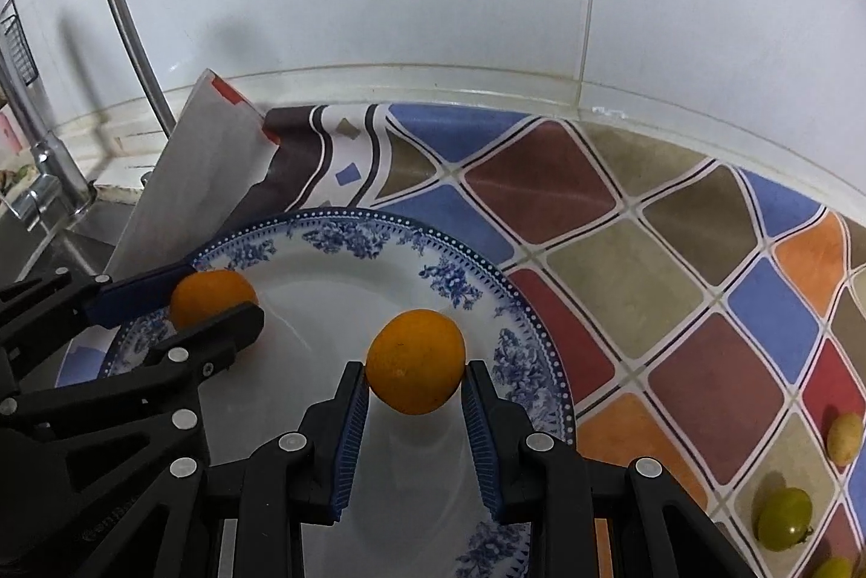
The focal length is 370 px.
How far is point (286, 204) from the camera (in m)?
0.217
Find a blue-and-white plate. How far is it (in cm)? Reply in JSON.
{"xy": [417, 560], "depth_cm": 9.6}
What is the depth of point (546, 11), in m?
0.153
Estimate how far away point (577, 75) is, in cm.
17.6
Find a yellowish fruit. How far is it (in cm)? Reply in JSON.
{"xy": [417, 356], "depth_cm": 10.4}
